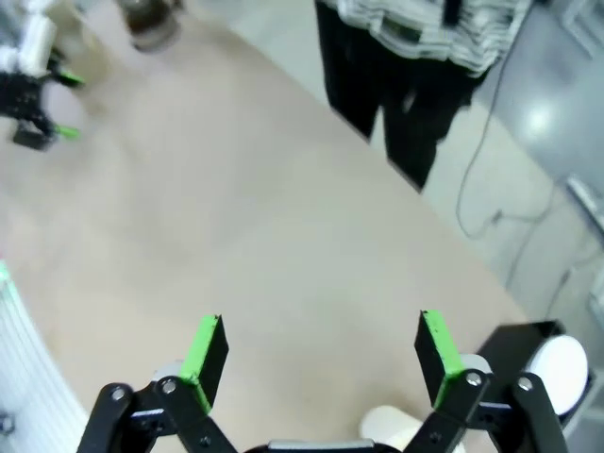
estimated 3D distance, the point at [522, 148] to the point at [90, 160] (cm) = 184.5
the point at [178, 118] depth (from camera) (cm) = 51.0
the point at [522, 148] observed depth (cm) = 150.4
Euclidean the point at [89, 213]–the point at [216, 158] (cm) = 22.7
